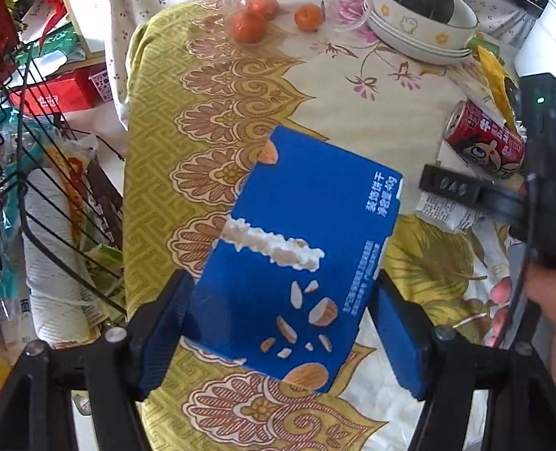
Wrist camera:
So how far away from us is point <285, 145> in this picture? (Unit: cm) That's 11.1 centimeters.
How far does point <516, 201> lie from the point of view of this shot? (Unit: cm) Approximately 12.5 centimeters.
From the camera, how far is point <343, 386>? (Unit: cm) Point <343, 386> sits about 18.2 centimeters away.
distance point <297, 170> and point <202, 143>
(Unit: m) Approximately 0.162 meters.
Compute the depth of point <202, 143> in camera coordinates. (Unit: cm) I'd estimate 24.5 centimeters.
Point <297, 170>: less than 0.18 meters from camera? Yes.
